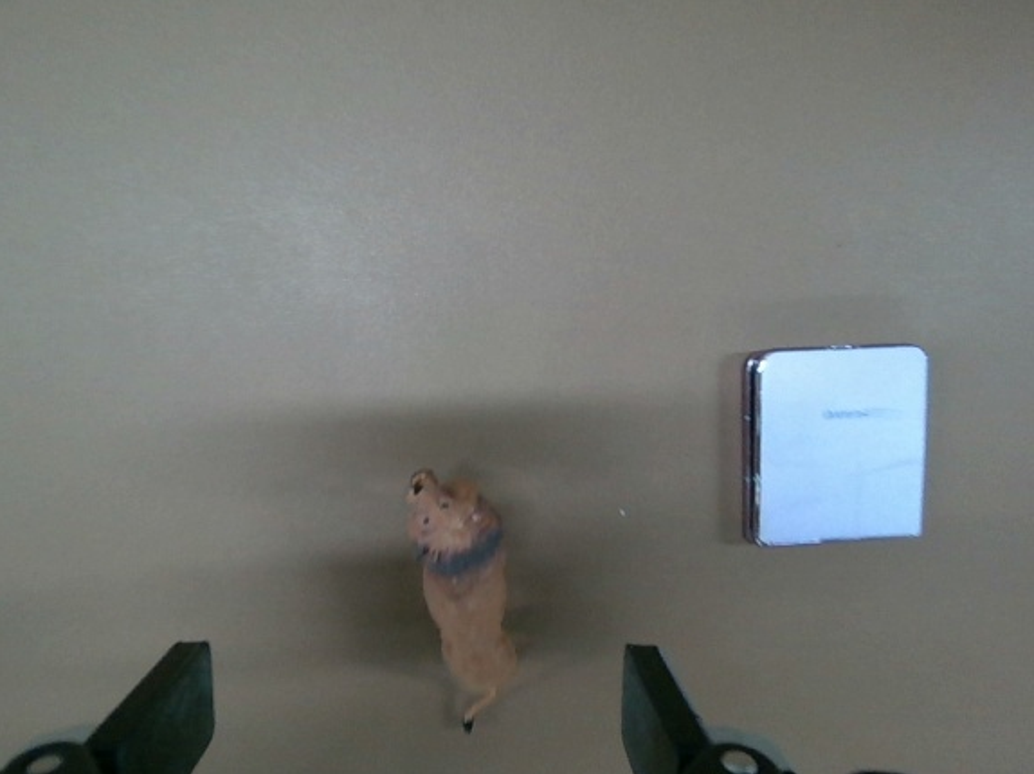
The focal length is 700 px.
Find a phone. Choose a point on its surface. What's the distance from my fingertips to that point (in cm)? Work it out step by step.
Where the fingertips would meet: at (419, 660), depth ≈ 16.4 cm
Phone: at (831, 414), depth ≈ 29.7 cm
Forward = object depth - fingertip depth = 29.7 - 16.4 = 13.3 cm
Right of the fingertips ≈ 16.8 cm
Down from the fingertips ≈ -5.4 cm
Straight-line distance = sqrt(forward^2 + right^2 + down^2) = sqrt(13.3^2 + 16.8^2 + (-5.4)^2) = 22.1 cm
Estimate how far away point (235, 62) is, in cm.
27.6
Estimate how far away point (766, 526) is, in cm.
30.0
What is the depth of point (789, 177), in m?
0.297
